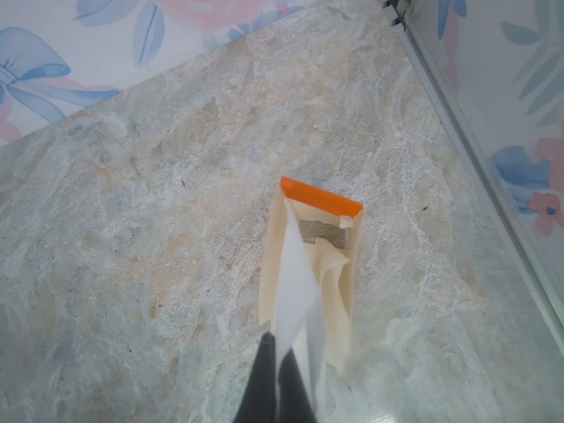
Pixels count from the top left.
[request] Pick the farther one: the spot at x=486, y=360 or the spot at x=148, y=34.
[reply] the spot at x=148, y=34
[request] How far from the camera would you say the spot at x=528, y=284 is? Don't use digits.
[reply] twenty-four centimetres
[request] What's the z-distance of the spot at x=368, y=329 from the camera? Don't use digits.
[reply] twenty-five centimetres
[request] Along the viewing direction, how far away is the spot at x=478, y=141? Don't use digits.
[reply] thirty-one centimetres
